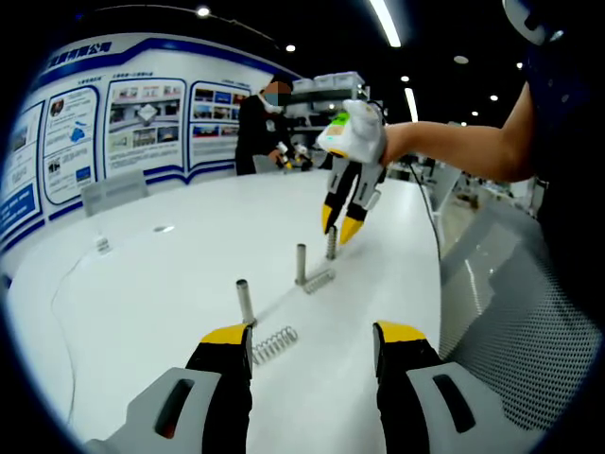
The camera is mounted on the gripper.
1. The surface at [179, 364] or the surface at [211, 286]: which one is nearer the camera? Return JSON.
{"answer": "surface at [179, 364]"}
2. How far away does the surface at [162, 245] sit from the point where this was shot (cm)? Return JSON.
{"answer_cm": 33.9}
3. please estimate depth for the surface at [319, 273]
(in cm) Return JSON.
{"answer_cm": 29.5}
4. Which one is less deep in the scene, the surface at [250, 267] or the surface at [160, 105]? Return JSON.
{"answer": "surface at [250, 267]"}
